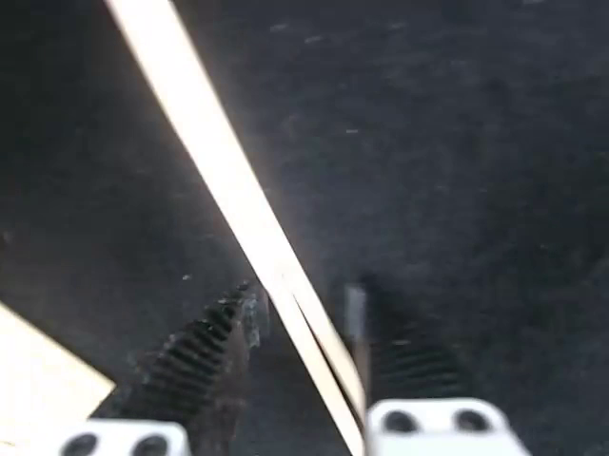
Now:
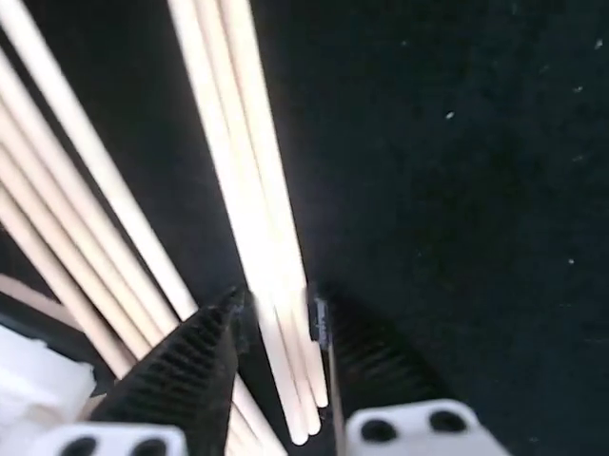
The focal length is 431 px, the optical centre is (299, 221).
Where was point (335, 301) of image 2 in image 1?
on the gripper
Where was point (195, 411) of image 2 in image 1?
on the gripper
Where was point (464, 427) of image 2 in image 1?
on the gripper
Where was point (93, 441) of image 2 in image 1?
on the gripper
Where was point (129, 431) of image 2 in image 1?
on the gripper
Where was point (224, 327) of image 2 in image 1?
on the gripper
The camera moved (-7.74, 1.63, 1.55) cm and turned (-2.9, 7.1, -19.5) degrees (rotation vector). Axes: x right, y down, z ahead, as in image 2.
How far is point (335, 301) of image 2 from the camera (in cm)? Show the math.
Same point in image 1: it moves with the camera, so can't triangulate
Depth ~ 11.8 cm
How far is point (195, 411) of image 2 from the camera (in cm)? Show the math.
Same point in image 1: it moves with the camera, so can't triangulate
Depth ~ 8.2 cm
